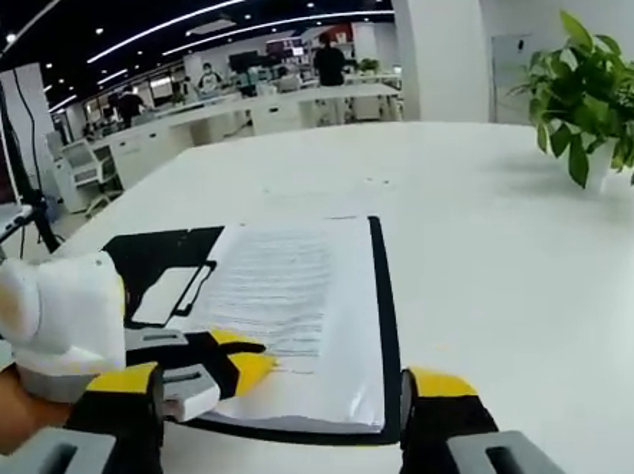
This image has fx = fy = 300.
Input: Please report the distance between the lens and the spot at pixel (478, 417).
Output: about 98mm
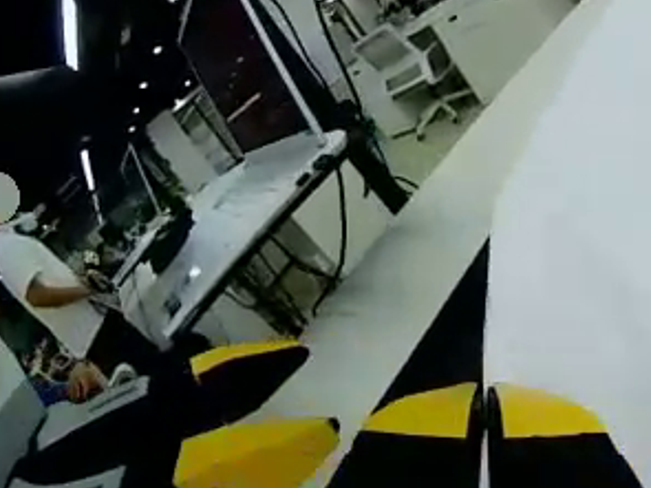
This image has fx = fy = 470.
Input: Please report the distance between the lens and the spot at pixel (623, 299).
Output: about 221mm
